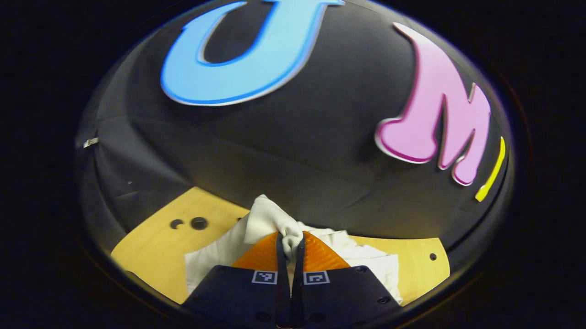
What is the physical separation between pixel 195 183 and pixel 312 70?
47.2 centimetres

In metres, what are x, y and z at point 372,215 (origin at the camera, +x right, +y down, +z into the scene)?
(0.181, 0.123, 0.277)

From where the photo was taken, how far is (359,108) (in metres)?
0.157

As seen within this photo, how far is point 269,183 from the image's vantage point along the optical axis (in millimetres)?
290

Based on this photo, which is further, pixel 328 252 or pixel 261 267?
pixel 328 252

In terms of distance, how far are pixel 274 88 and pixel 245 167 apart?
0.176m

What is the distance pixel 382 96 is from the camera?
0.449ft

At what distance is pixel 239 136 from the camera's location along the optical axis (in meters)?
0.229

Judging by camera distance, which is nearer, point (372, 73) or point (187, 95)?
point (372, 73)

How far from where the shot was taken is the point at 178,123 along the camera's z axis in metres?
0.239

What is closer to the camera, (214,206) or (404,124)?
(404,124)

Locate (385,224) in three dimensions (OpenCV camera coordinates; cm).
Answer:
(23.5, 16.3, 29.0)

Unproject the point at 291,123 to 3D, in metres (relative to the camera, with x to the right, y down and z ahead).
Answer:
(-0.001, -0.070, 0.194)

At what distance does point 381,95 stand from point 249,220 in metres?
0.236

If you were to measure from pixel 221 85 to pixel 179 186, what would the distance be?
477 mm

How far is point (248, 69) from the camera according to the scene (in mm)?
147

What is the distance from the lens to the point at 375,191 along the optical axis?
9.12 inches

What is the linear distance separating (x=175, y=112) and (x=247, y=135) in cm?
20.0

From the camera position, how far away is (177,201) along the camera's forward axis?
37.3 centimetres

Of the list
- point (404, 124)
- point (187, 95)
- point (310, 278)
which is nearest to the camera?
point (310, 278)

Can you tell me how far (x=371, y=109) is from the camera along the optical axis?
0.152 m

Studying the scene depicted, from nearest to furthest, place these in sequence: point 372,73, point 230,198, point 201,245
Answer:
1. point 372,73
2. point 201,245
3. point 230,198

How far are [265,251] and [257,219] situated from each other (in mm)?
62
